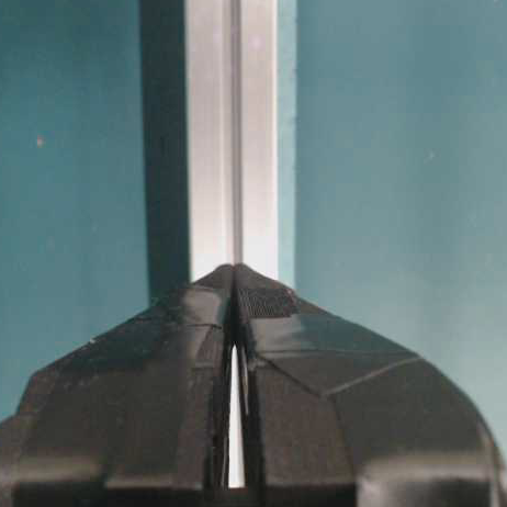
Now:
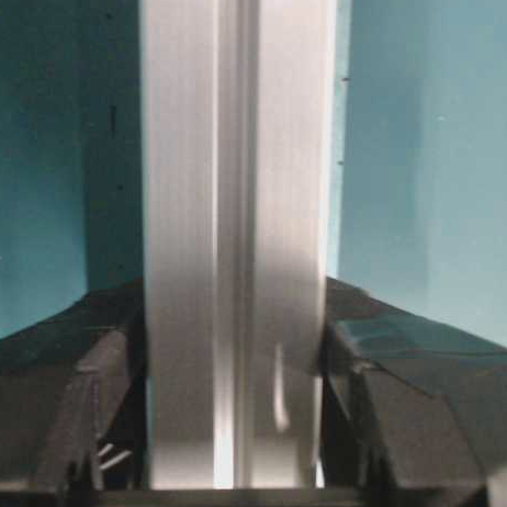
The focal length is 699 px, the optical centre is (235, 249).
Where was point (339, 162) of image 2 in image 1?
[296, 165]
